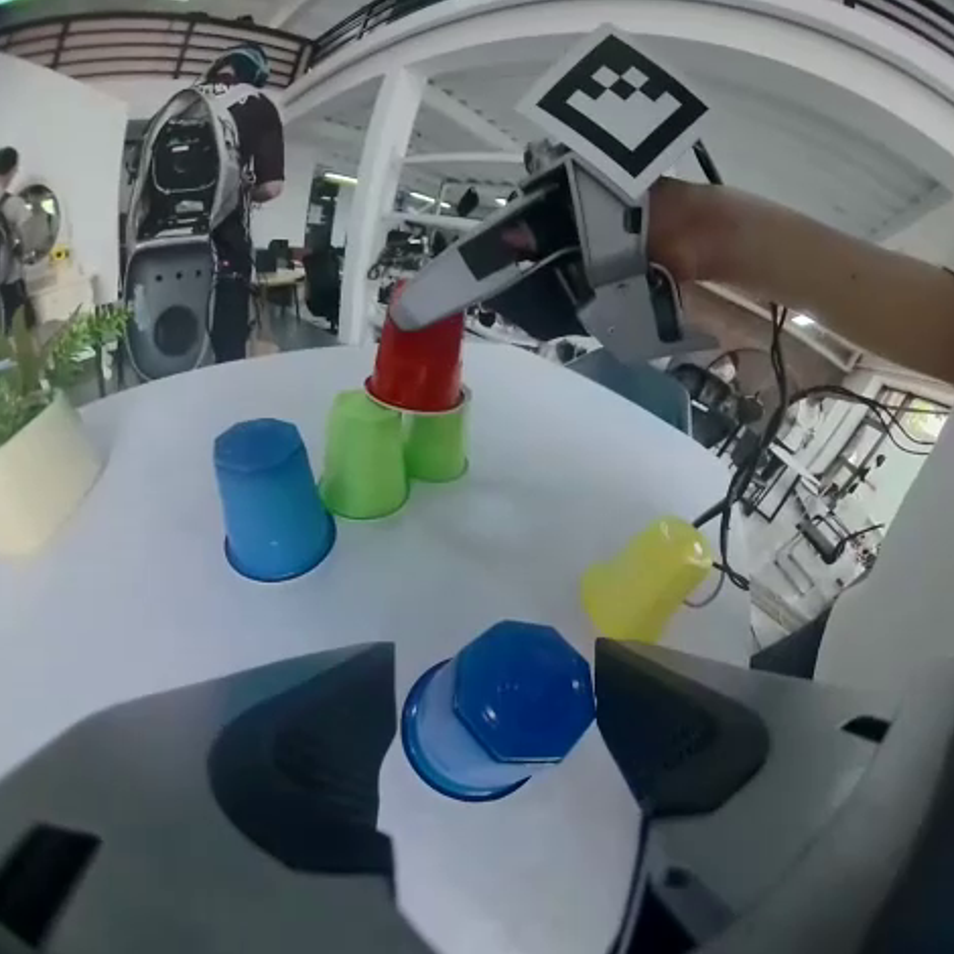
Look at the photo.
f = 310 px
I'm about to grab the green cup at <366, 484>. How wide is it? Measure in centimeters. 5.2 centimeters
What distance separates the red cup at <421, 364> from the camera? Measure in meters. 0.171 meters
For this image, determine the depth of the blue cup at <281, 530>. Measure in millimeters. 143 millimeters
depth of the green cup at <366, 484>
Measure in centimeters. 20.0 centimeters
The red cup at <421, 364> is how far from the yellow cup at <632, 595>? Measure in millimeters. 191 millimeters
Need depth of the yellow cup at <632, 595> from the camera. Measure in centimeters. 17.9 centimeters
